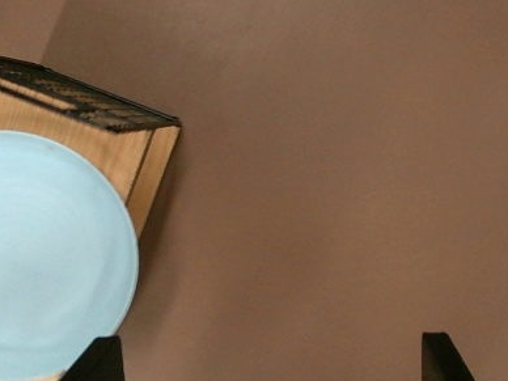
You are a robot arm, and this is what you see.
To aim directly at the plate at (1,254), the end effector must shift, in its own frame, down.
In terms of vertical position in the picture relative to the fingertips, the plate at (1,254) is further up.
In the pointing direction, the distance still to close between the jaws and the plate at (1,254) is 8.4 inches.
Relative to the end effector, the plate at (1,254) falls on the left.
